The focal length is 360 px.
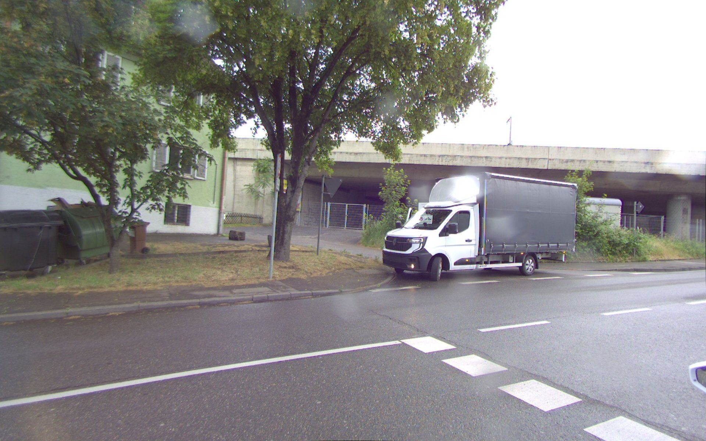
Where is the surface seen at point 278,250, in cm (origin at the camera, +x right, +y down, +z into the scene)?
(-237, 82, 1109)

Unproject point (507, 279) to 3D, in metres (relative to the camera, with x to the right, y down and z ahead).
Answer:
(4.50, 1.59, 10.71)

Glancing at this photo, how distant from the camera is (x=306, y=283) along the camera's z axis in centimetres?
869

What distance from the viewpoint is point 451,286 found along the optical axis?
36.2 feet

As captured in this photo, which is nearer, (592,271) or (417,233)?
(417,233)

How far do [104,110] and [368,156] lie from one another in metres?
25.1

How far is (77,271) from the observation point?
27.6 feet

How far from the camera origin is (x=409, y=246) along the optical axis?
1049 centimetres

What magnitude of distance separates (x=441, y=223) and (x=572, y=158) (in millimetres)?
23187

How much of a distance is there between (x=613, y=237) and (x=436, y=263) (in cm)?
1310

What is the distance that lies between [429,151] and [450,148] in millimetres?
1683

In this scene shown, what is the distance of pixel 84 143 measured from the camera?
828 cm

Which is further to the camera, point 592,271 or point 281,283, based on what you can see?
point 592,271

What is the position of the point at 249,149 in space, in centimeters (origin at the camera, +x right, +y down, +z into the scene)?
(-944, -628, 3208)

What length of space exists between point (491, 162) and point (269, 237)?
24327mm

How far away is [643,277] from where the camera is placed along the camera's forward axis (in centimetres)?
1176

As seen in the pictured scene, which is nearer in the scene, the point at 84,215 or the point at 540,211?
the point at 84,215

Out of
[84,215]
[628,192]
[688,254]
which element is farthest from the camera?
[628,192]

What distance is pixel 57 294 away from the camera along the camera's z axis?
683cm

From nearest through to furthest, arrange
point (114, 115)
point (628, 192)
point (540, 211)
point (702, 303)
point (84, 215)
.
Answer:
point (114, 115) → point (702, 303) → point (84, 215) → point (540, 211) → point (628, 192)

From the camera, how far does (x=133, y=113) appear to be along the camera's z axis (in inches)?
264

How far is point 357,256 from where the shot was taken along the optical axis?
1360 cm

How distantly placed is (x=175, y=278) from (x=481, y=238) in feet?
28.4
